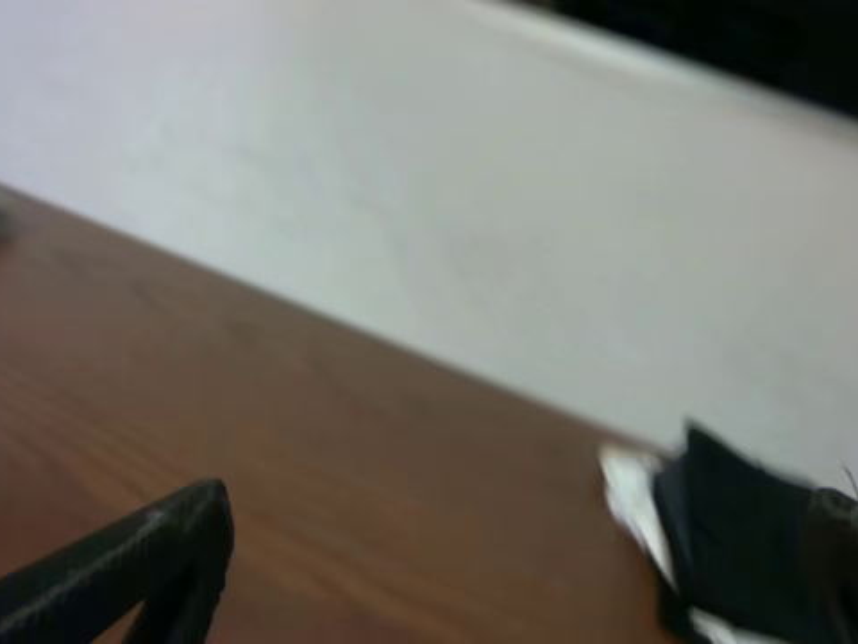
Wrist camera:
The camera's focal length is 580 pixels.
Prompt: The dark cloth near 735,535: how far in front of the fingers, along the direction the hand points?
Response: 24.1 centimetres.

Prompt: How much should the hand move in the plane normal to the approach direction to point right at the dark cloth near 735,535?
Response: Right: 15.5 centimetres, then down: 24.0 centimetres.

